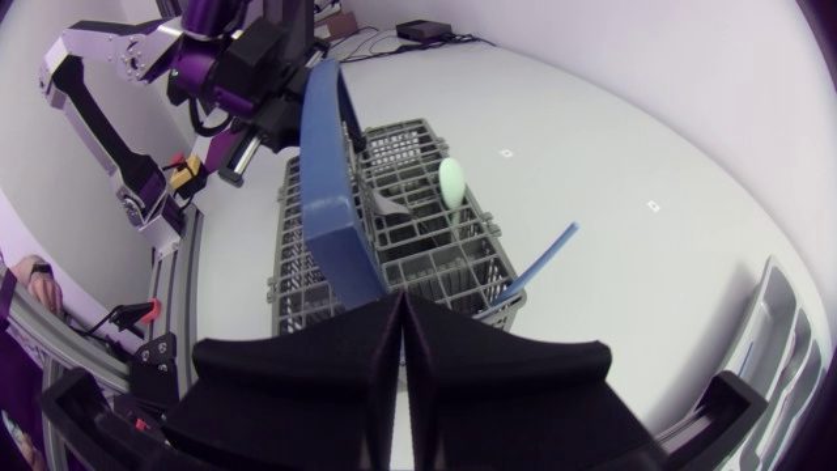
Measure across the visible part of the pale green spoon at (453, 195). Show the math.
True size ≈ 4.3 cm
Edges: (449, 157), (456, 223)
Size in the image = √((456 − 449)² + (223 − 157)²) = 66 px
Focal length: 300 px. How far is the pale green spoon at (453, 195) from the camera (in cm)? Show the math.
Distance from the camera = focal length × true size ÷ size in the image = 300 × 4.3 ÷ 66 = 19.5 cm
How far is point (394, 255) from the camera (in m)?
0.19
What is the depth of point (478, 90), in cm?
58.1
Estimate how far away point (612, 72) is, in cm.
48.7
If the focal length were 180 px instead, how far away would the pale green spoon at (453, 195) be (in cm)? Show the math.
Distance from the camera = focal length × true size ÷ size in the image = 180 × 4.3 ÷ 66 = 11.7 cm
